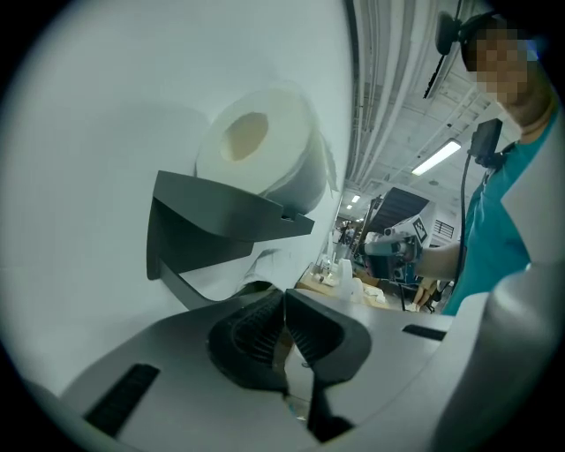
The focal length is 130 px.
Q1. Can you tell me whether the full white toilet paper roll at 264,146 or point 399,255 is closer to the camera? Use a full sentence.
A1. It looks like the full white toilet paper roll at 264,146 is nearer.

Q2. How far does the camera sit from the dark grey holder at 221,221 (millimetres)? Tell me briefly.
A2. Looks like 53 millimetres.

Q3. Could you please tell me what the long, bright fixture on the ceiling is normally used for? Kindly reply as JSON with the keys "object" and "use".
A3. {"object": "ceiling light", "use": "lighting up the room"}

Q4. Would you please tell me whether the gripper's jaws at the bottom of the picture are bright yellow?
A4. No, the gripper's jaws are black.

Q5. How far is point 371,146 from where the picture was taken (millimetres)? Tell me briefly.
A5. I'd estimate 1652 millimetres.

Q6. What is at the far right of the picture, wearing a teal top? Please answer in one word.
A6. Person

Q7. Does the camera see point 176,188 from a shorter distance than point 291,242? Yes or no?
A7. yes

